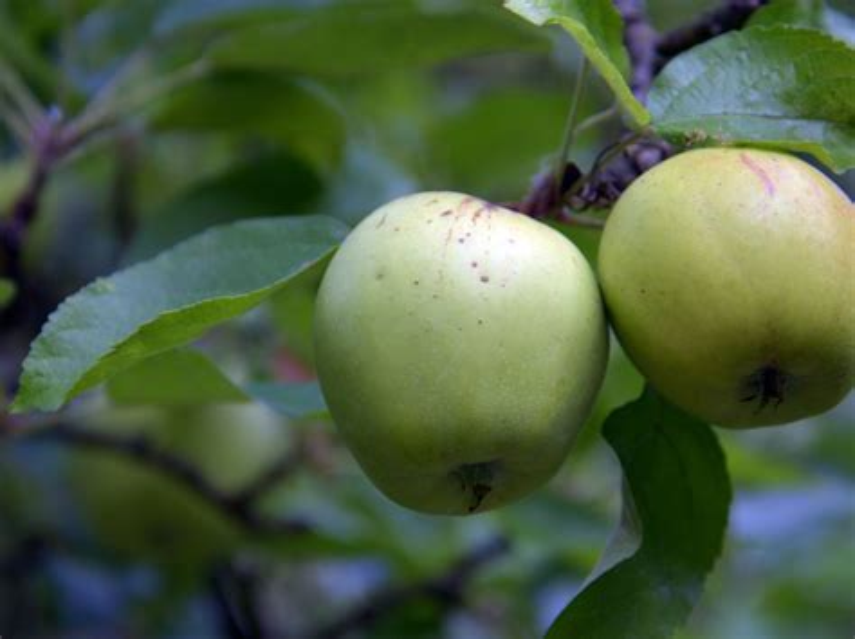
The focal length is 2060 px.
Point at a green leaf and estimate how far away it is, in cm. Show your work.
Pixel: (168, 304)
Edges: (13, 405), (334, 221)
Apparent size = sqrt((334 - 13)**2 + (405 - 221)**2) = 370 px
Real size ~ 7.9 cm
Depth = focal length * real size / apparent size = 2060 * 7.9 / 370 = 44.0 cm
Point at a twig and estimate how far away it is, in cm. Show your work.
Pixel: (179, 473)
Edges: (38, 430), (309, 531)
Apparent size = sqrt((309 - 38)**2 + (531 - 430)**2) = 289 px
Real size ~ 8.6 cm
Depth = focal length * real size / apparent size = 2060 * 8.6 / 289 = 61.3 cm
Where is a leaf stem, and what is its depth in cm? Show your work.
Pixel: (130, 103)
Edges: (69, 130), (208, 64)
Apparent size = sqrt((208 - 69)**2 + (130 - 64)**2) = 154 px
Real size ~ 4.3 cm
Depth = focal length * real size / apparent size = 2060 * 4.3 / 154 = 57.5 cm
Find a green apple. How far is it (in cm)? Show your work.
Pixel: (459, 349)
Edges: (444, 194), (473, 511)
Apparent size = sqrt((473 - 444)**2 + (511 - 194)**2) = 318 px
Real size ~ 6.1 cm
Depth = focal length * real size / apparent size = 2060 * 6.1 / 318 = 39.5 cm
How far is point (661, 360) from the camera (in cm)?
40.0
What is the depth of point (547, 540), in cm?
62.6
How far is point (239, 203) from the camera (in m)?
0.574
